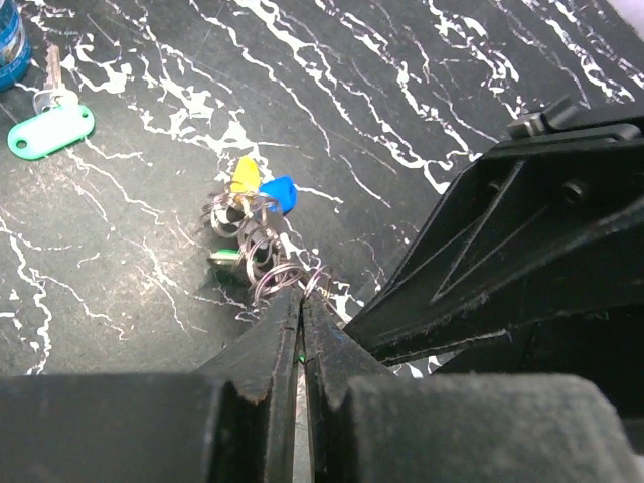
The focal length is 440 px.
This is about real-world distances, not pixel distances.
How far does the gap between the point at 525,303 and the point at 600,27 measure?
0.56 metres

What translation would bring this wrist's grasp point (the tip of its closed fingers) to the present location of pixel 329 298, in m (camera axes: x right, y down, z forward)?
(0.012, 0.018, 0.135)

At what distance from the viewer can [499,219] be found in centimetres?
12.0

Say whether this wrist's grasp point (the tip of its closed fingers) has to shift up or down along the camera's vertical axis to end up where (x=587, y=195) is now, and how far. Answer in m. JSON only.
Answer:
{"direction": "up", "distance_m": 0.030}

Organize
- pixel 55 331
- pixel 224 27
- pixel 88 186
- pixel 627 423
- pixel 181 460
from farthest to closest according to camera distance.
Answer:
pixel 224 27, pixel 88 186, pixel 55 331, pixel 627 423, pixel 181 460

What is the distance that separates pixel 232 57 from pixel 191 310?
0.18 metres

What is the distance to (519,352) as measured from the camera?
136mm

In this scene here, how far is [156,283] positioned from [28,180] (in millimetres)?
93

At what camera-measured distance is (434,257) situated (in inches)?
5.39

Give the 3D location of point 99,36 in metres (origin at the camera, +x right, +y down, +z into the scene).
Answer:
(-0.148, -0.136, 0.282)

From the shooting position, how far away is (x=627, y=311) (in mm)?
124

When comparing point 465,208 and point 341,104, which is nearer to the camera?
point 465,208

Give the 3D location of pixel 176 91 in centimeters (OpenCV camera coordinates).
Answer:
(-9.8, -10.2, 29.1)

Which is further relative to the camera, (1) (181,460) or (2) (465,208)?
(2) (465,208)

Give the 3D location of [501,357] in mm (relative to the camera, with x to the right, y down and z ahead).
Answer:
(57, 37, 139)

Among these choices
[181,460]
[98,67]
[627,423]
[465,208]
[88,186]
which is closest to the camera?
[181,460]

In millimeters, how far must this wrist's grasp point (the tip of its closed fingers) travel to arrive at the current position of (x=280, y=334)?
51

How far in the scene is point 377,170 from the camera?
33.3cm

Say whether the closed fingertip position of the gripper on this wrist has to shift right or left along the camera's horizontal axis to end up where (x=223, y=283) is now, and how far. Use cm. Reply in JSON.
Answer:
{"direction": "left", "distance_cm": 5.3}

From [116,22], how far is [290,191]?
0.548 feet

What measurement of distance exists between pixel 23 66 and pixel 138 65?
66 millimetres

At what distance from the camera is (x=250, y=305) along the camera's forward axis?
0.27 m

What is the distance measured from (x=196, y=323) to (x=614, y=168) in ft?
0.72

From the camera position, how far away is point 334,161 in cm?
32.2

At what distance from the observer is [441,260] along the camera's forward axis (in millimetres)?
132

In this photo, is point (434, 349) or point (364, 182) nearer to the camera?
point (434, 349)

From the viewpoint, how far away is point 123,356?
0.772 ft
